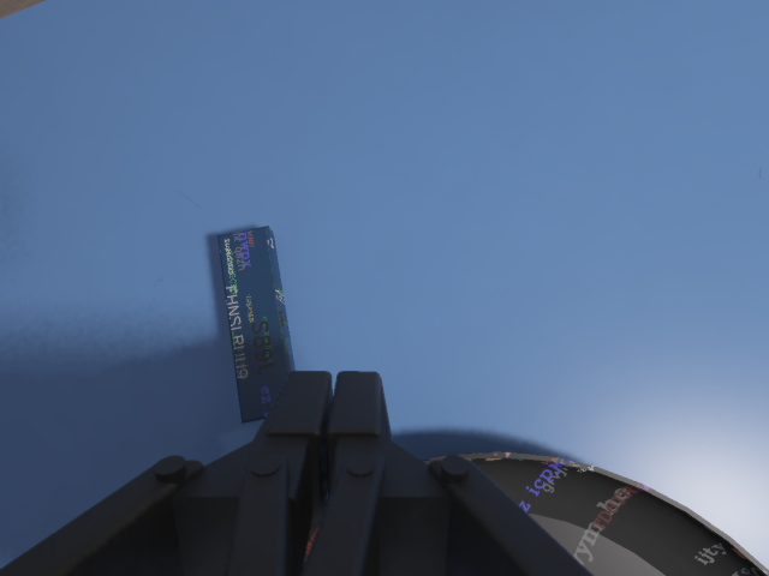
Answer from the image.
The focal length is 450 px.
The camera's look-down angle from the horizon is 78 deg.
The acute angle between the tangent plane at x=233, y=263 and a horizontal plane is 0 deg.
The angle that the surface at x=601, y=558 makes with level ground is 0 deg.
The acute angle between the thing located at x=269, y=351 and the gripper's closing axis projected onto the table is 78 deg.
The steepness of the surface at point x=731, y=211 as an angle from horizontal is 0 deg.
